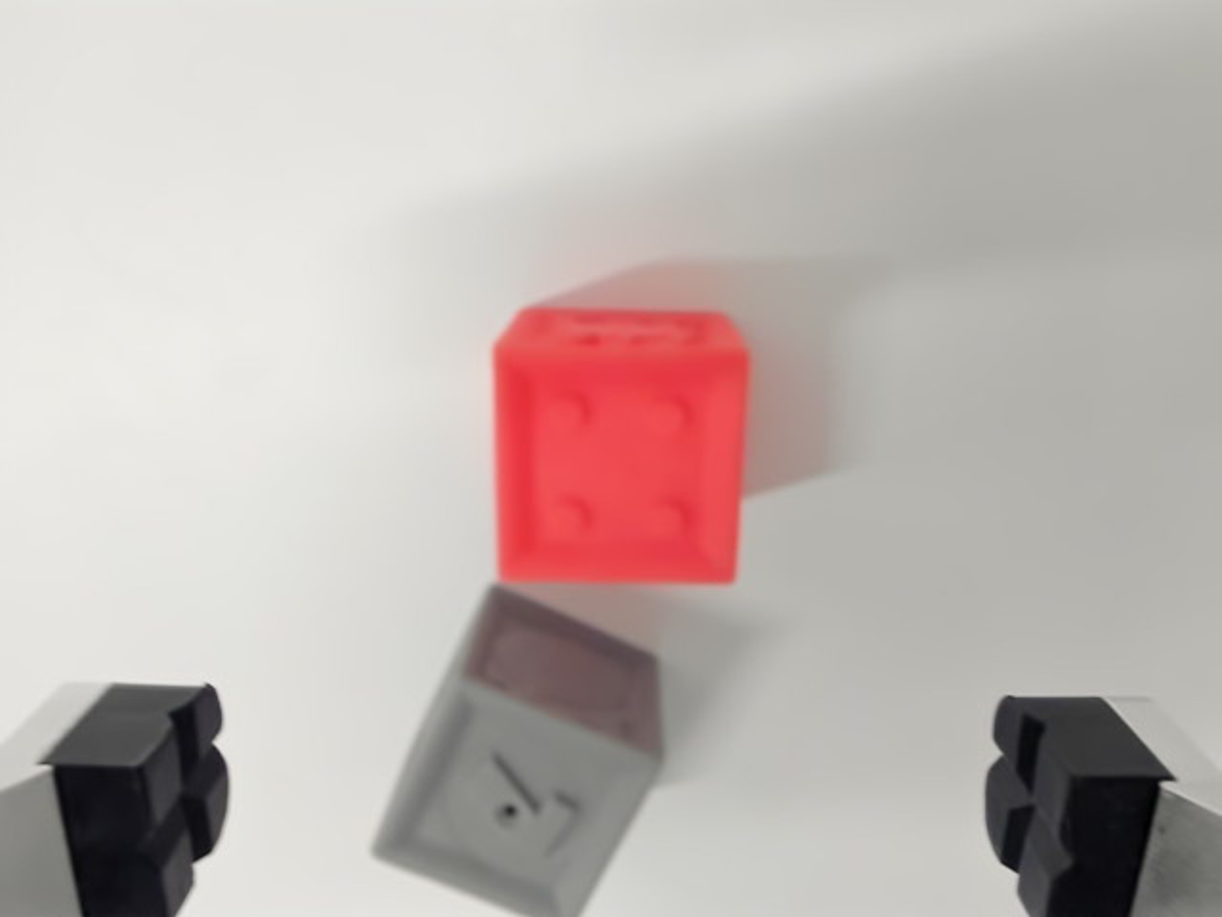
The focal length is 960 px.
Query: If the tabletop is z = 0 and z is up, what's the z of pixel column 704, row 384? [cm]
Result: Its height is 5.1 cm.
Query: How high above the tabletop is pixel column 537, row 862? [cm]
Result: It's 5.3 cm up.
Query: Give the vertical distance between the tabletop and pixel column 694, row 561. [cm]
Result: Its height is 5.2 cm.
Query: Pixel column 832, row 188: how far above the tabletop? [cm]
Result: It's 0.0 cm up.
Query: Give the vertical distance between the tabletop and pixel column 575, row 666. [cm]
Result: Its height is 2.4 cm.
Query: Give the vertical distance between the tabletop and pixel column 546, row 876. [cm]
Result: It's 5.3 cm up.
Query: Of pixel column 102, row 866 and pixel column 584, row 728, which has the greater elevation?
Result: Pixel column 102, row 866 is higher.
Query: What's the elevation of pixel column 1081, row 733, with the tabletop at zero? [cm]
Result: It's 16.0 cm up.
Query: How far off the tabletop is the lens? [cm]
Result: The camera is at 25.1 cm.
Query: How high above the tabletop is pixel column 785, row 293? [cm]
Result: Its height is 0.0 cm.
